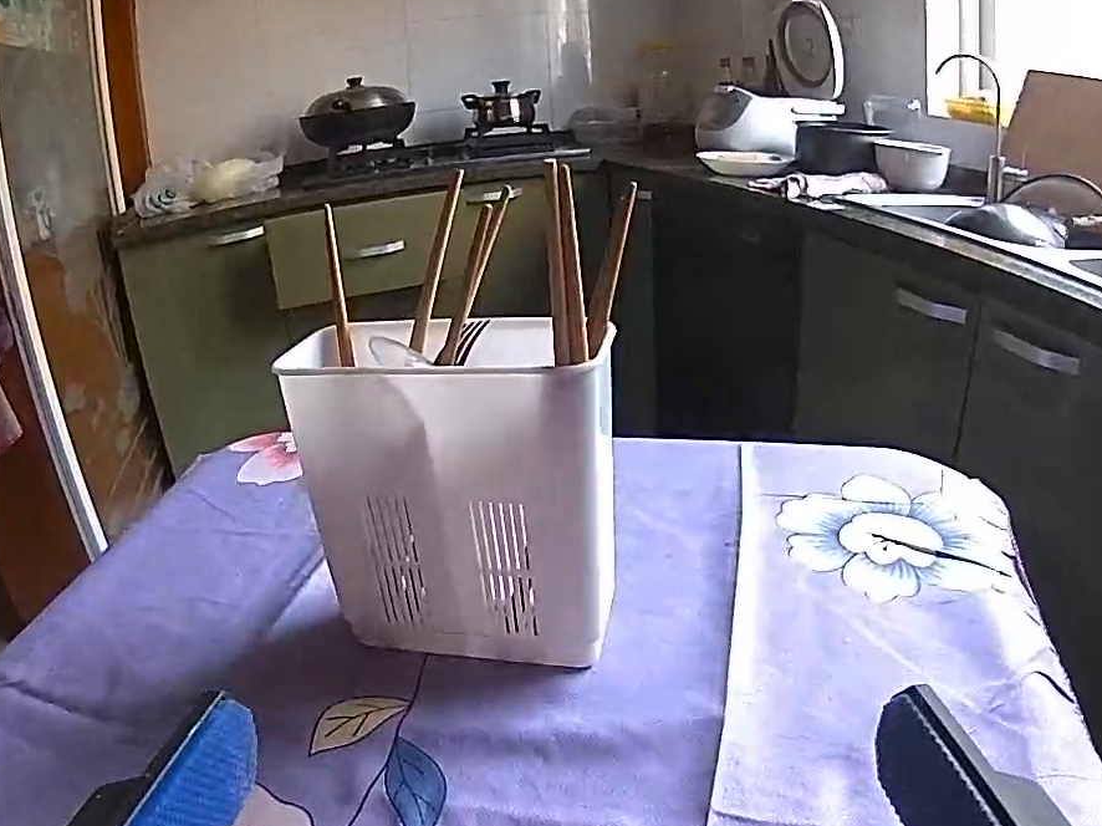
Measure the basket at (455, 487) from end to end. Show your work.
Real size: about 13.9 cm
Endpoints: (309, 491), (613, 493)
Size in pixels = sqrt((613 - 309)^2 + (493 - 491)^2) = 304 px
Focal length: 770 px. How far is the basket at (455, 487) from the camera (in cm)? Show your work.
Distance = focal length * real size / size in pixels = 770 * 13.9 / 304 = 35.2 cm
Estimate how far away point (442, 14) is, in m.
2.031
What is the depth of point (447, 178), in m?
1.776
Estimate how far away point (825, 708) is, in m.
0.330
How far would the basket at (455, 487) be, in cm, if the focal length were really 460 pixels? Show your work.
Distance = focal length * real size / size in pixels = 460 * 13.9 / 304 = 21.0 cm
